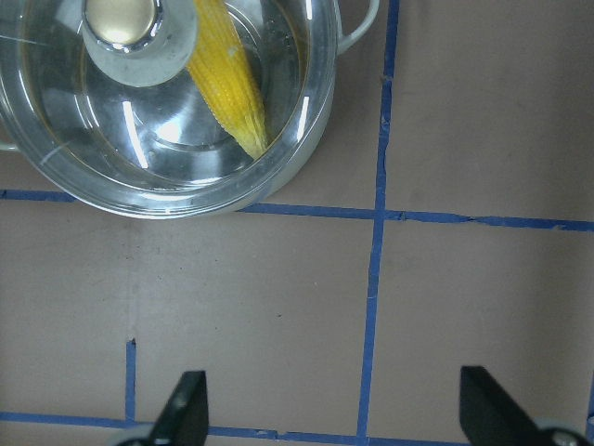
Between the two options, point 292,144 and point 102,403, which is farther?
point 102,403

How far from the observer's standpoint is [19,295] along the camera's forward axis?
17.43 inches

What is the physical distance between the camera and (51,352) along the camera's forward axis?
1.467ft

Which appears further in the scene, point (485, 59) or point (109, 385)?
point (109, 385)

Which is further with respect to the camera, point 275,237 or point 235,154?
point 275,237

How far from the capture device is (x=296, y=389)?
44.3cm

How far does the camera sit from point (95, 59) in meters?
0.250

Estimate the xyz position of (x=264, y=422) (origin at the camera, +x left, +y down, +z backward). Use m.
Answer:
(0.036, 0.206, -0.447)

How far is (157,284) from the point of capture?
0.438 m

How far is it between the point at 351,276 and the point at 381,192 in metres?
0.088

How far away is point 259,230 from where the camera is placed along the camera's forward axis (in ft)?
1.411

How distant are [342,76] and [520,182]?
200mm

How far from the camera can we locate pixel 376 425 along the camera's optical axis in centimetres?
44.4

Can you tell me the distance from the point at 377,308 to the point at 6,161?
0.400 metres

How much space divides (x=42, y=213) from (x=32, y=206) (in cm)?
1.1

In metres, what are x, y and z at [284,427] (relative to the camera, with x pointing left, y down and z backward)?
(0.015, 0.212, -0.447)

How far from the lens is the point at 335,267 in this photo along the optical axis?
431mm

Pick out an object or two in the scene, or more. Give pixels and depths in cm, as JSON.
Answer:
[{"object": "pot", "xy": [306, 140], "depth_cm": 30.2}]
